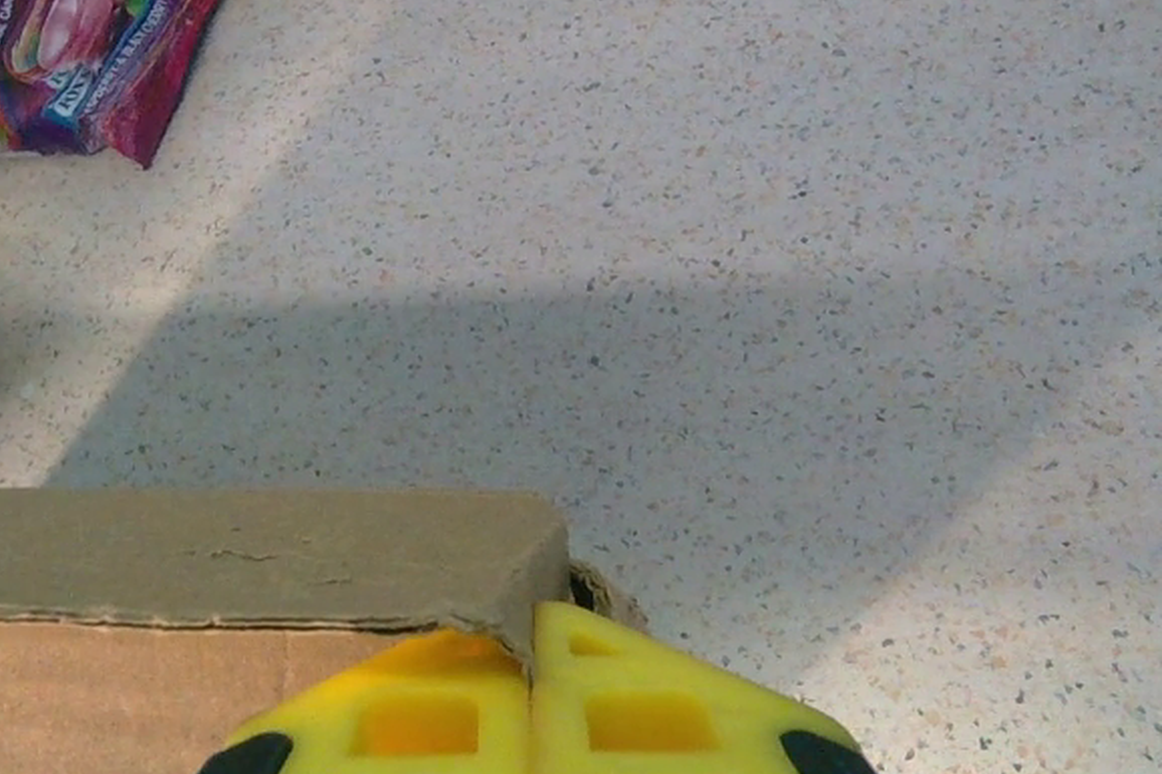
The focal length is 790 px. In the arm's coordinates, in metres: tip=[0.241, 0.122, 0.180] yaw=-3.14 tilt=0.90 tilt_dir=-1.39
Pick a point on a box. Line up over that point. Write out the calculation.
Box: pixel (73, 586)
Where the gripper would land: (652, 689)
Error right in the picture ≈ -0.065 m
Error up in the picture ≈ 0.009 m
Picture right, in the arm's axes = (cos(yaw), sin(yaw)) = (cos(-3.14), sin(-3.14)) = (-1.000, -0.002)
Picture up, in the arm's axes = (-sin(yaw), cos(yaw)) = (0.002, -1.000)
Move = error right × picture right + error up × picture up = -0.065 × (-1.000, -0.002) + 0.009 × (0.002, -1.000) = (0.065, -0.009) m
New position = tip + move = (0.241, 0.122) + (0.065, -0.009) = (0.306, 0.113) m
Length of the move = √(0.065² + (-0.009)²) = 0.066 m
Lined up before moving (within 0.02 m)? 0.066 ≥ 0.02, so no
